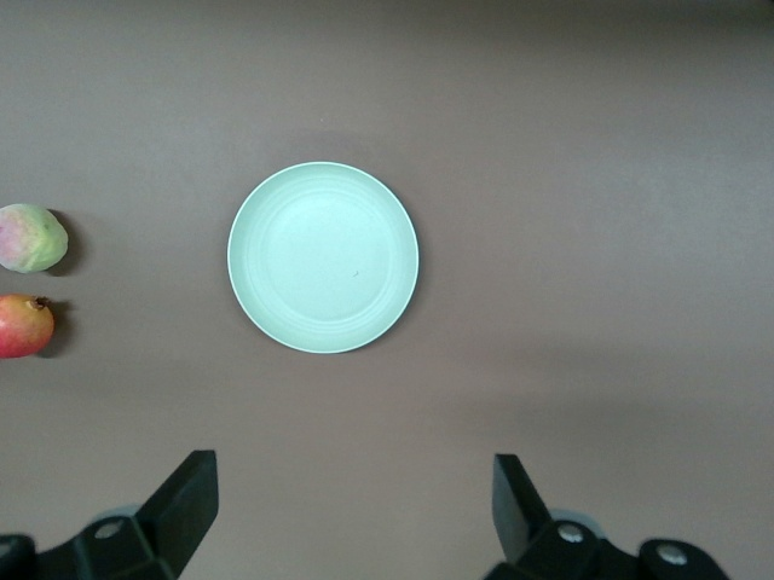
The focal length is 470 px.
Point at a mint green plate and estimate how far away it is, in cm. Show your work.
Location: (323, 250)
Opposite edges: (227, 257), (417, 257)
Apparent size = 417 - 227 = 190 px
Actual size ≈ 22.7 cm
Depth = focal length · actual size / apparent size = 470 · 22.7 / 190 = 56.2 cm
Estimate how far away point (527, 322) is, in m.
0.584
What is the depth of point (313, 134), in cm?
56.3
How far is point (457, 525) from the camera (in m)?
0.619
